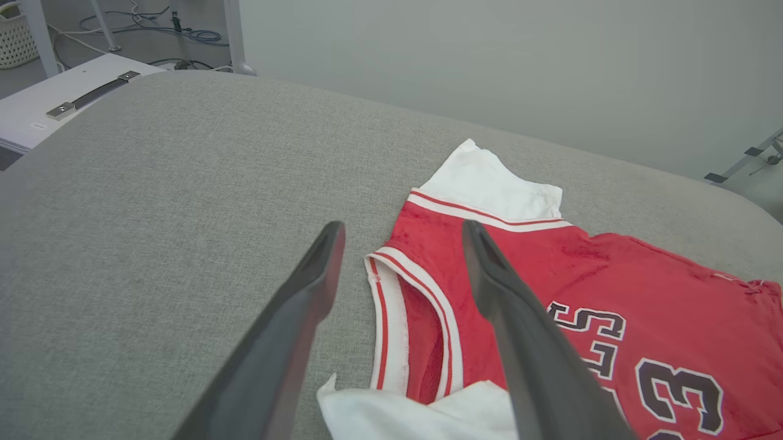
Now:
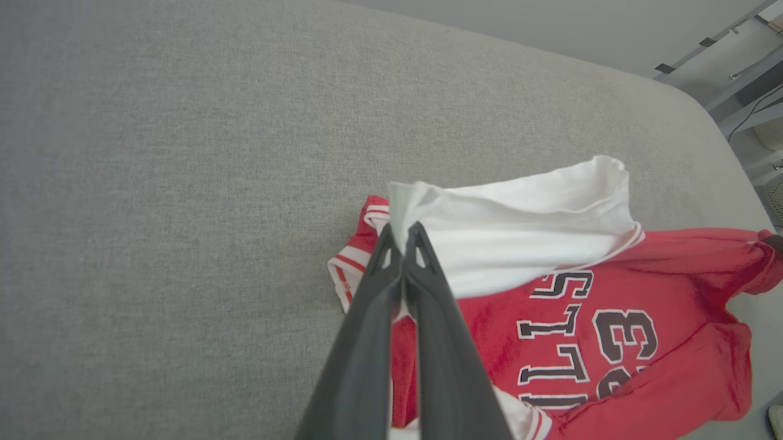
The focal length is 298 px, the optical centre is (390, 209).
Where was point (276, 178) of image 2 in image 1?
[340, 195]
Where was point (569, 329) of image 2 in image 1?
[603, 371]
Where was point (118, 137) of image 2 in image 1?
[243, 158]
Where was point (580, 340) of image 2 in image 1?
[618, 385]
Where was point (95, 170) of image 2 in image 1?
[223, 173]
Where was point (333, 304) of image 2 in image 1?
[367, 288]
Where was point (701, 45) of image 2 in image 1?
[749, 155]
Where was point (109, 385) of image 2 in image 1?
[185, 306]
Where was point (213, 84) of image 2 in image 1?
[310, 138]
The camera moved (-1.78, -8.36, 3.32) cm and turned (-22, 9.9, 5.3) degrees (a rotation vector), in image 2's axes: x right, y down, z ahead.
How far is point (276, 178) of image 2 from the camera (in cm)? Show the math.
Match in image 1: (340, 195)
Lens distortion: small
Corrected for the turn = (340, 195) rotated by (22, -9.9, -5.3) degrees = (269, 76)
Shift in y = 76 - 178 = -102 px
Pixels from centre = 76 - 209 = -133 px
Depth = (focal length * move down - pixels from centre * move ahead) / shift = (298 * (-8.36) - (-133) * 3.32) / (-102) = (-2491.28 - (-441.56)) / (-102) = -2049.72 / (-102) = 20.1 cm
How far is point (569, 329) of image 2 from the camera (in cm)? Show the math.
Match in image 1: (603, 371)
Lens distortion: small
Corrected for the turn = (603, 371) rotated by (22, -9.9, -5.3) degrees = (523, 221)
Shift in y = 221 - 329 = -108 px
Pixels from centre = 221 - 209 = 12 px
Depth = (focal length * move down - pixels from centre * move ahead) / shift = (298 * (-8.36) - 12 * 3.32) / (-108) = (-2491.28 - 39.84) / (-108) = -2531.12 / (-108) = 23.4 cm
